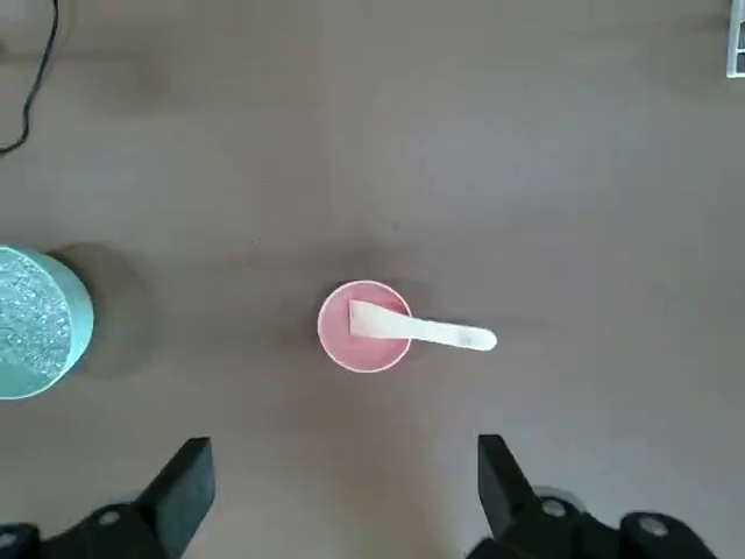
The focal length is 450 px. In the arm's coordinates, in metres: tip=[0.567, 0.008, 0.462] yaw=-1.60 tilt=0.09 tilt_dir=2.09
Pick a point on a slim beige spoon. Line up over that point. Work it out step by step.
Slim beige spoon: pixel (425, 330)
Going straight down, the gripper lands at: (394, 267)
Error right in the image ≈ 0.040 m
Error up in the image ≈ -0.068 m
Image right, in the arm's axes = (cos(yaw), sin(yaw)) = (cos(-1.60), sin(-1.60)) = (-0.029, -1.000)
Image up, in the arm's axes = (-sin(yaw), cos(yaw)) = (1.000, -0.029)
Move = error right × image right + error up × image up = 0.040 × (-0.029, -1.000) + (-0.068) × (1.000, -0.029) = (-0.069, -0.038) m
Target = tip + move = (0.567, 0.008) + (-0.069, -0.038) = (0.498, -0.030) m
Distance to move = √((-0.069)² + (-0.038)²) = 0.079 m
Lined up before the move (within 0.02 m)? 0.079 ≥ 0.02, so no
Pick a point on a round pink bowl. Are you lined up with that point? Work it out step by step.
Round pink bowl: pixel (334, 335)
Going straight down, the gripper lands at: (394, 267)
Error right in the image ≈ -0.077 m
Error up in the image ≈ -0.085 m
Image right, in the arm's axes = (cos(yaw), sin(yaw)) = (cos(-1.60), sin(-1.60)) = (-0.029, -1.000)
Image up, in the arm's axes = (-sin(yaw), cos(yaw)) = (1.000, -0.029)
Move = error right × image right + error up × image up = -0.077 × (-0.029, -1.000) + (-0.085) × (1.000, -0.029) = (-0.083, 0.079) m
Target = tip + move = (0.567, 0.008) + (-0.083, 0.079) = (0.484, 0.087) m
Distance to move = √((-0.083)² + 0.079²) = 0.115 m
Lined up (within 0.02 m)? 0.115 ≥ 0.02, so no
